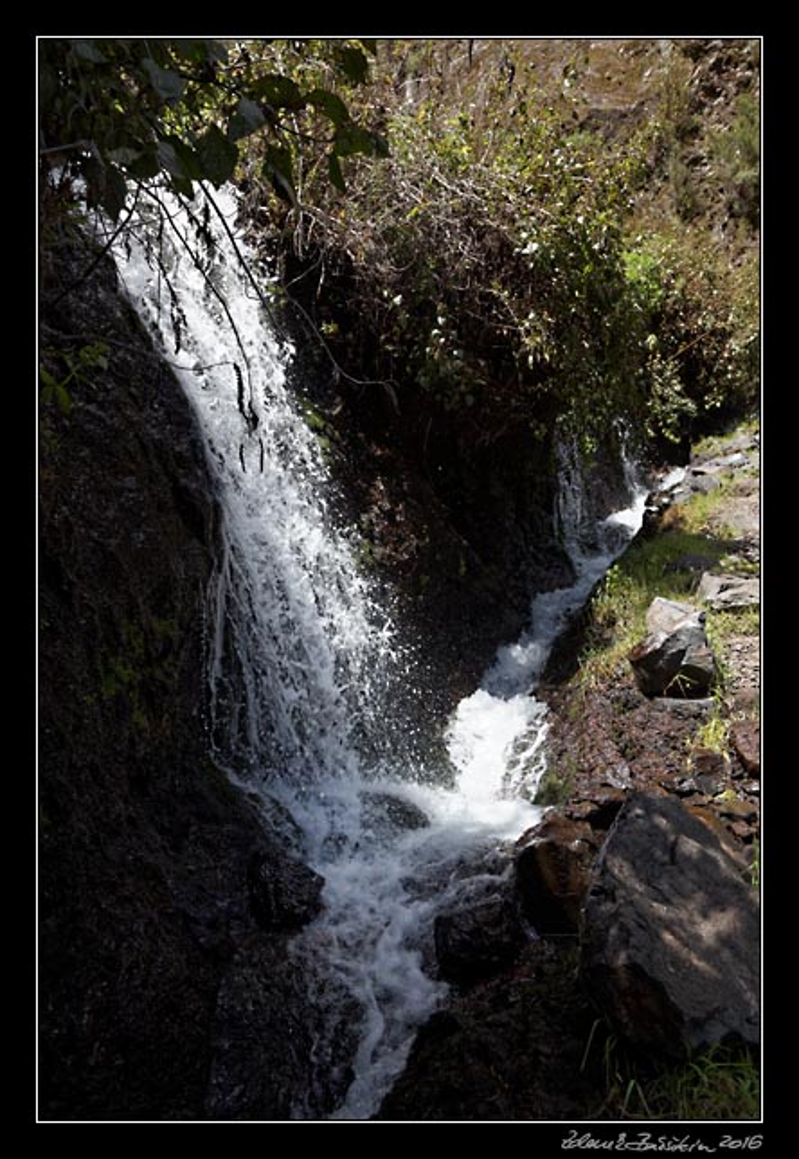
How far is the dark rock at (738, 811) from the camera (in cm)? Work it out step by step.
Endpoints: (713, 803), (758, 817)
Actual span ≈ 25.8 cm
Span in the image = sqrt((758 - 713)^2 + (817 - 803)^2) = 47 px
Focal length ≈ 740 px
Depth = focal length * actual span / span in the image = 740 * 25.8 / 47 = 406.2 cm
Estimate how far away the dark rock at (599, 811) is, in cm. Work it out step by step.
Endpoints: (615, 788), (592, 831)
Actual span ≈ 28.1 cm
Span in the image = sqrt((615 - 592)^2 + (831 - 788)^2) = 49 px
Depth = focal length * actual span / span in the image = 740 * 28.1 / 49 = 424.4 cm
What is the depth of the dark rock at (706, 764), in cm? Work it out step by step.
Endpoints: (691, 762), (727, 762)
Actual span ≈ 21.9 cm
Span in the image = 727 - 691 = 36 px
Depth = focal length * actual span / span in the image = 740 * 21.9 / 36 = 450.2 cm
